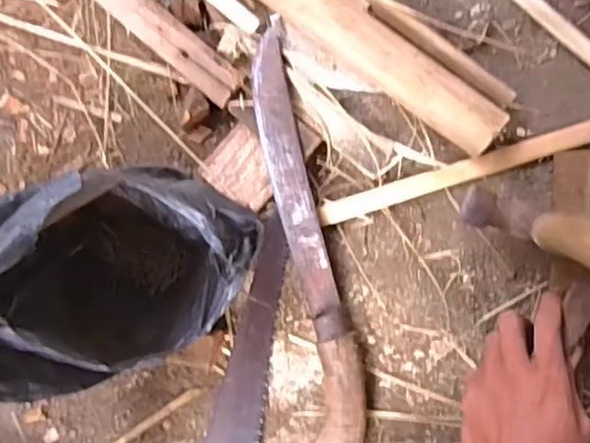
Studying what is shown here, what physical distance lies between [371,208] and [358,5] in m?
0.16

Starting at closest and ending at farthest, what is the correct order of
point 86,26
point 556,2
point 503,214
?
point 503,214 → point 556,2 → point 86,26

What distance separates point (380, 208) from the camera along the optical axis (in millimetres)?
510

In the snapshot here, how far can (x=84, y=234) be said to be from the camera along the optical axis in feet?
1.74

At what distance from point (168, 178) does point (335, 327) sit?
17.7 cm

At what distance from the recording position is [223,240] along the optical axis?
0.44m

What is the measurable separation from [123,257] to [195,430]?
0.541ft

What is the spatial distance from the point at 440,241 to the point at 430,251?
0.039 feet

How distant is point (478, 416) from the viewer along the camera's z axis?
1.485 ft

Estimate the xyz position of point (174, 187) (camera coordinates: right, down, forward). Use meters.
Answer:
(-0.084, -0.024, 0.443)

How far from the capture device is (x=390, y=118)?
19.94 inches

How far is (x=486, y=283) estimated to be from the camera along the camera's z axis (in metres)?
0.51

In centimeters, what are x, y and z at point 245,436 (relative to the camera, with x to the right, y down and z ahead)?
(-4.2, 18.6, 53.3)

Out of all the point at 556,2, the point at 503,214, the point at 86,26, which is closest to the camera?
the point at 503,214

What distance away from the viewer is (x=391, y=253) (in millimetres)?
516

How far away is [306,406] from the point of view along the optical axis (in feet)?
1.75

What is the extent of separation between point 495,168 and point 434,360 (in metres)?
0.17

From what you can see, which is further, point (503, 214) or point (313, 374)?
point (313, 374)

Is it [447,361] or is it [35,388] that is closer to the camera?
[35,388]

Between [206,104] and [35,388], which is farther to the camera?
[206,104]

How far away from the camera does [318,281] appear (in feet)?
1.67

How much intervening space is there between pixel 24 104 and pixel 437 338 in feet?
1.35

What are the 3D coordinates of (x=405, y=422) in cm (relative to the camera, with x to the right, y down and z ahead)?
(9.6, 17.4, 52.3)
